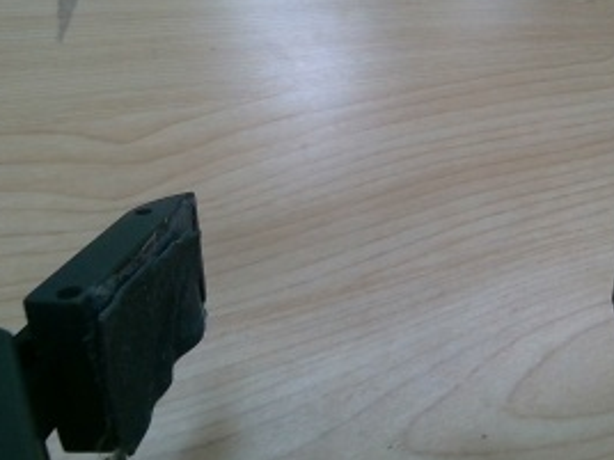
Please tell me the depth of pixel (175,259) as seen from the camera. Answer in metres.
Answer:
About 0.085 metres
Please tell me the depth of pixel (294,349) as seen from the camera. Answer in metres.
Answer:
About 0.129 metres
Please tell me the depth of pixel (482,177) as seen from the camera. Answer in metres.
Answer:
About 0.168 metres
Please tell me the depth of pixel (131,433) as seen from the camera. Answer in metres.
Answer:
About 0.075 metres
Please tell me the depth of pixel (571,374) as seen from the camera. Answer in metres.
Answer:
About 0.125 metres
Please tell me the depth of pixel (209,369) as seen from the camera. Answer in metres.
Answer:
About 0.125 metres
